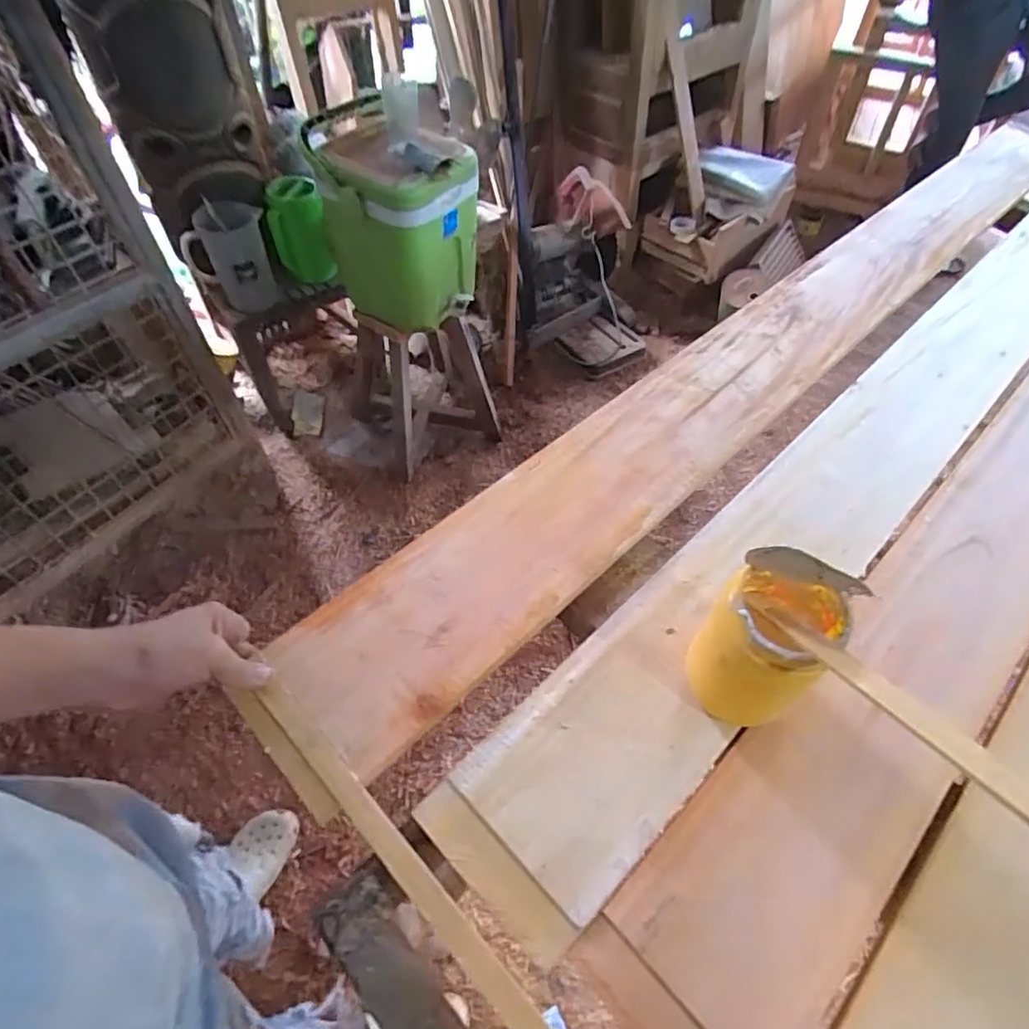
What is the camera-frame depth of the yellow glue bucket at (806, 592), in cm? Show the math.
Edges: (819, 559), (716, 720)
True size parallel to the image plane ≈ 15.2 cm
Apparent size = √((819 − 716)² + (720 − 559)²) = 191 px
Focal length ≈ 600 px
Distance from the camera = focal length × true size / apparent size = 600 × 15.2 / 191 = 47.7 cm
